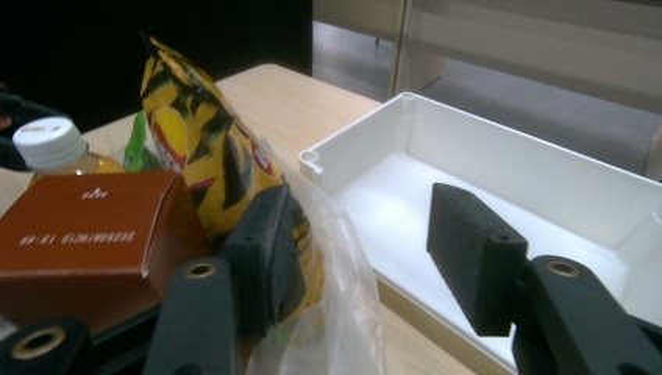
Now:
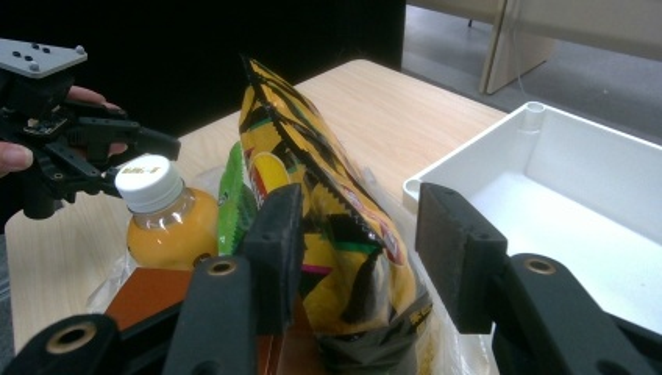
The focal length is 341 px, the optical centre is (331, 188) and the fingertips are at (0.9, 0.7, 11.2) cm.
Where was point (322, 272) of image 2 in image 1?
[207, 185]
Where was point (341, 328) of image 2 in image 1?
[223, 215]
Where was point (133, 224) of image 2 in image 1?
[33, 182]
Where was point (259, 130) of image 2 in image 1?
[159, 91]
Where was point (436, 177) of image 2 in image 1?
[328, 150]
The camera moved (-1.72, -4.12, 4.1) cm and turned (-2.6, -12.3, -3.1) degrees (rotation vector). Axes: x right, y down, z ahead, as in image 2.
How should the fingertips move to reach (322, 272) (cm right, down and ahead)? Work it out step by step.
In image 1: (207, 185)
Lens distortion: small
Corrected for the turn = (207, 185) rotated by (2.6, 12.3, 3.1) degrees = (286, 166)
Disparity in y = 166 - 272 = -106 px
Pixels from centre = 166 - 188 = -22 px
Depth = (focal length × move down - pixels from centre × move ahead) / disparity = (341 × (-4.12) - (-22) × 4.1) / (-106) = (-1404.92 - (-90.2)) / (-106) = -1314.72 / (-106) = 12.4 cm
Right of the camera = (x - centre x) × depth / focal length = (322 - 331) × 12.4 / 341 = -0.3 cm
Down from the camera = (y - centre y) × depth / focal length = (272 - 188) × 12.4 / 341 = 3.1 cm
Offset = (right, down, depth) - fingertips = (-0.3, 3.1, 12.4) - (0.9, 0.7, 11.2) = (-1.2, 2.4, 1.2) cm
Between the fingers? no
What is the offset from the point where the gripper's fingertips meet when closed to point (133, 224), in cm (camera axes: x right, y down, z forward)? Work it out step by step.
In image 1: (33, 182)
Lens distortion: small
Corrected for the turn = (33, 182) rotated by (2.6, 12.3, 3.1) degrees = (144, 156)
Disparity in y = 156 - 224 = -68 px
Pixels from centre = 156 - 188 = -32 px
Depth = (focal length × move down - pixels from centre × move ahead) / disparity = (341 × (-4.12) - (-32) × 4.1) / (-68) = (-1404.92 - (-131.2)) / (-68) = -1273.72 / (-68) = 18.7 cm
Right of the camera = (x - centre x) × depth / focal length = (133 - 331) × 18.7 / 341 = -10.9 cm
Down from the camera = (y - centre y) × depth / focal length = (224 - 188) × 18.7 / 341 = 2.0 cm
Offset = (right, down, depth) - fingertips = (-10.9, 2.0, 18.7) - (0.9, 0.7, 11.2) = (-11.8, 1.3, 7.5) cm
Between the fingers? no
